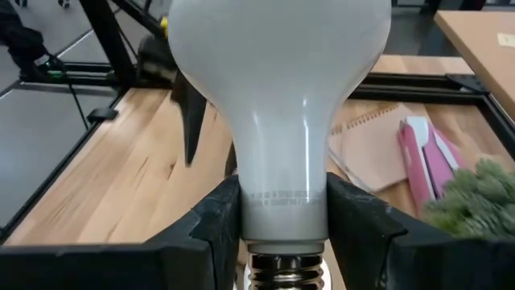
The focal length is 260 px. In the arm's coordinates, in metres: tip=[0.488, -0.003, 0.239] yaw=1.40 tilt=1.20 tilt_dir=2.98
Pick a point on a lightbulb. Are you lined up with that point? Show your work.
Lightbulb: at (278, 97)
Going straight down, the gripper lands at: (281, 190)
Offset right in the picture ≈ -0.001 m
Offset up in the picture ≈ 0.007 m
Picture right, in the arm's axes = (cos(yaw), sin(yaw)) = (cos(1.40), sin(1.40)) = (0.170, 0.985)
Picture up, in the arm's axes = (-sin(yaw), cos(yaw)) = (-0.985, 0.170)
Move = offset right × picture right + offset up × picture up = -0.001 × (0.170, 0.985) + 0.007 × (-0.985, 0.170) = (-0.007, 0.000) m
New position = tip + move = (0.488, -0.003) + (-0.007, 0.000) = (0.481, -0.003) m
Length of the move = √((-0.007)² + 0.000²) = 0.007 m
Lined up (within 0.02 m)? 0.007 < 0.02, so yes
